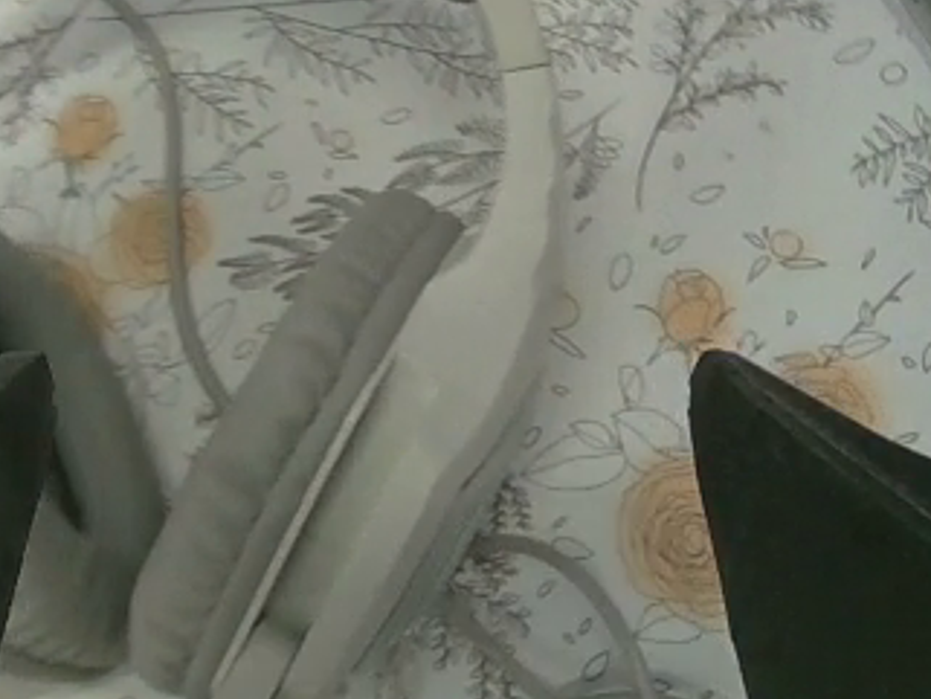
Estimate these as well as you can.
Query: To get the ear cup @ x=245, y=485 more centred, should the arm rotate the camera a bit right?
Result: No.
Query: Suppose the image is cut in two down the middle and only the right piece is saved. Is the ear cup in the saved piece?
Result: No.
